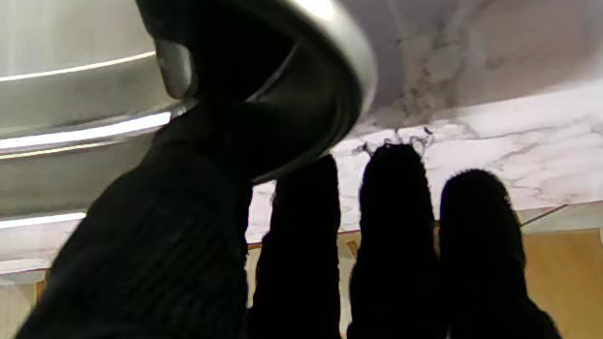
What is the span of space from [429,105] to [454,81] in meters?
0.013

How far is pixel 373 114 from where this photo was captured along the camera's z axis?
14.0cm

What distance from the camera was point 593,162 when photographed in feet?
0.863

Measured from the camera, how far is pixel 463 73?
0.411 ft

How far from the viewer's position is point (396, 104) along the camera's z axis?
140mm

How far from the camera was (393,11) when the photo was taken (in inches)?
3.63

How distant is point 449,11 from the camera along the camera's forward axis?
0.312 feet

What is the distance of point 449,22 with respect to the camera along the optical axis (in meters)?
0.099

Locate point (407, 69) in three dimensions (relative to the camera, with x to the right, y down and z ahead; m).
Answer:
(0.024, -0.023, 0.119)

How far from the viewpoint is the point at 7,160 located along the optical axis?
4.72 inches

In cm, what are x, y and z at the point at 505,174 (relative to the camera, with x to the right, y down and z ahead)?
(10.1, 0.2, 26.9)

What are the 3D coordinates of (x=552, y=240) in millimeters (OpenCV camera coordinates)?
(333, 93, 727)

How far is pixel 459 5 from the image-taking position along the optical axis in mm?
93

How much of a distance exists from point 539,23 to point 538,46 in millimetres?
12
